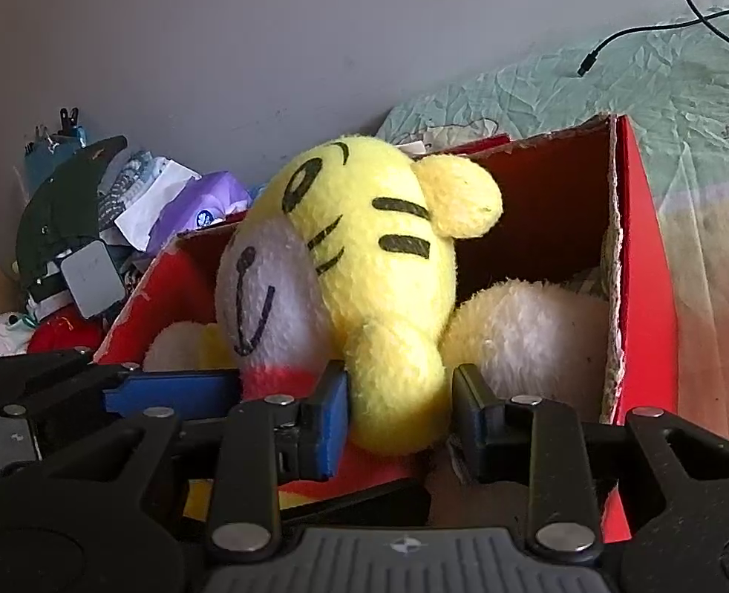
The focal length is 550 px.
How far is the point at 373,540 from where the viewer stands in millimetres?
58

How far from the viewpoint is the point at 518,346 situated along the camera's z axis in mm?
149

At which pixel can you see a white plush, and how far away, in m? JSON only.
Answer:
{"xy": [528, 331], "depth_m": 0.150}

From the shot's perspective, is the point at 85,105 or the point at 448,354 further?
the point at 85,105

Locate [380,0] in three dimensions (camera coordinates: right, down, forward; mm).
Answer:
(14, -335, 566)

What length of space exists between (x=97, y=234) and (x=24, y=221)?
0.620ft

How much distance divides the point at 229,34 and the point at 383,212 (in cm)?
63.2

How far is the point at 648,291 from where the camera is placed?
16.8cm

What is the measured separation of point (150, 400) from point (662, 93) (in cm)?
43.7

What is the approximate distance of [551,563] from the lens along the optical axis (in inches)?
2.12

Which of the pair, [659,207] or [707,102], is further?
[707,102]

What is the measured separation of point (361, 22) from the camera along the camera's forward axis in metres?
0.60

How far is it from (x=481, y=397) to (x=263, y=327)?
85 millimetres

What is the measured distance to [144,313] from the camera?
332 millimetres

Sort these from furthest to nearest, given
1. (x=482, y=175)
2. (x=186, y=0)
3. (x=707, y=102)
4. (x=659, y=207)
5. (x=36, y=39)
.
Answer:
(x=36, y=39) > (x=186, y=0) > (x=707, y=102) > (x=659, y=207) > (x=482, y=175)

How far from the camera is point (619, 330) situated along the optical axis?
131mm

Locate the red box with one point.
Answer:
[640, 278]

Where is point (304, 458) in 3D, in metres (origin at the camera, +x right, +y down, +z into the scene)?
(-0.011, 0.030, 0.099)

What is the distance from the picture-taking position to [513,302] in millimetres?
159
